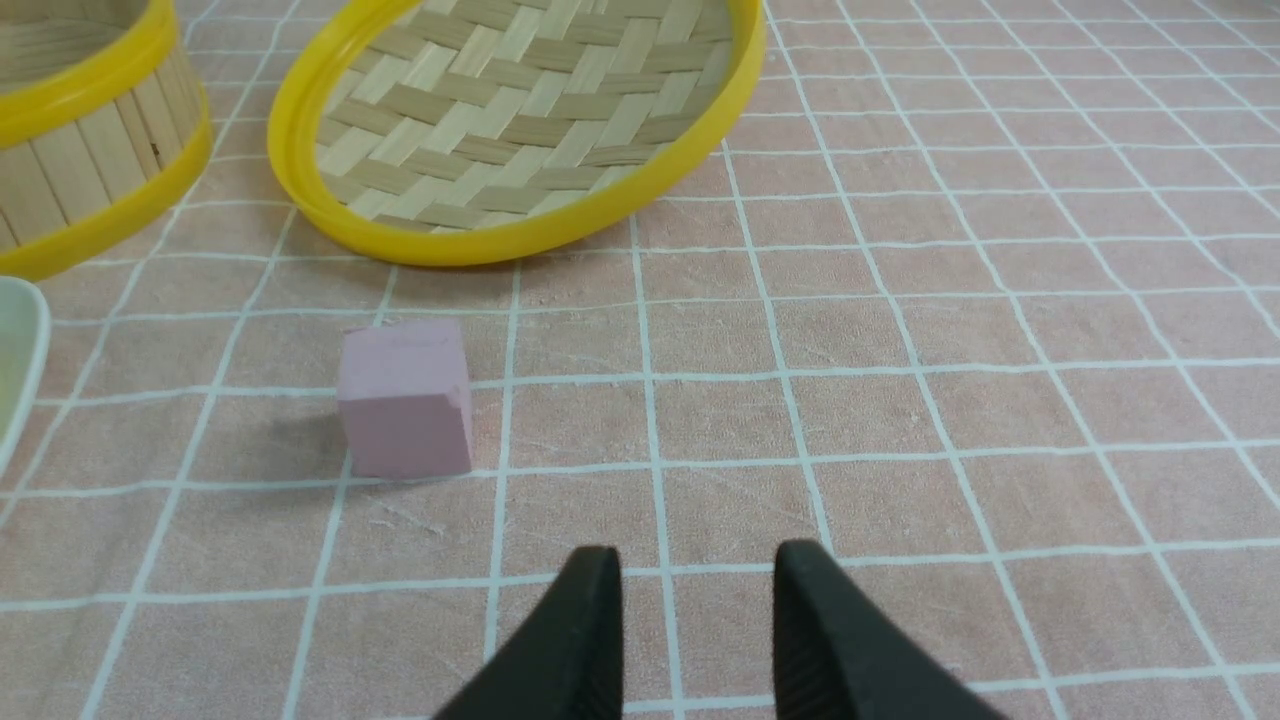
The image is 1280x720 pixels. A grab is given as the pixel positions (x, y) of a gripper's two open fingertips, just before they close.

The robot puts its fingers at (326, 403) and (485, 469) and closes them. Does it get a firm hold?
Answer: Yes

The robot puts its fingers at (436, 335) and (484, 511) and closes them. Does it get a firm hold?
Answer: Yes

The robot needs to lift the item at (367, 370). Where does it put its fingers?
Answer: [[321, 426], [506, 412]]

